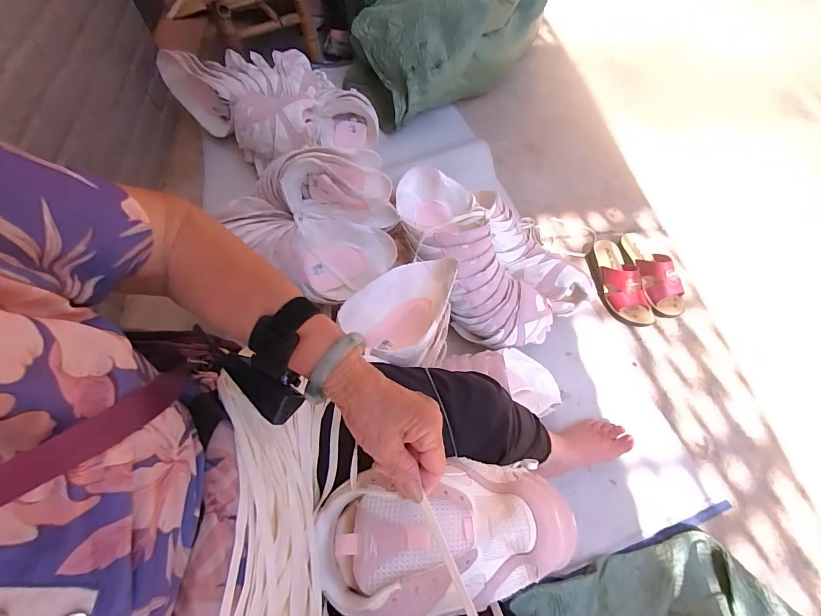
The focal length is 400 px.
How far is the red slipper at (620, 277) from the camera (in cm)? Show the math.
Edge pixels: (602, 239), (634, 326)
Physical size across the line of sight ≈ 21.2 cm
Size in the image = sqrt((634 - 602)^2 + (326 - 239)^2) = 93 px
Depth = focal length * physical size / size in the image = 400 * 21.2 / 93 = 91.2 cm
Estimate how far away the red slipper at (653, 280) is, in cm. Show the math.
Edge pixels: (633, 233), (676, 317)
Physical size across the line of sight ≈ 22.2 cm
Size in the image = sqrt((676 - 633)^2 + (317 - 233)^2) = 94 px
Depth = focal length * physical size / size in the image = 400 * 22.2 / 94 = 94.5 cm
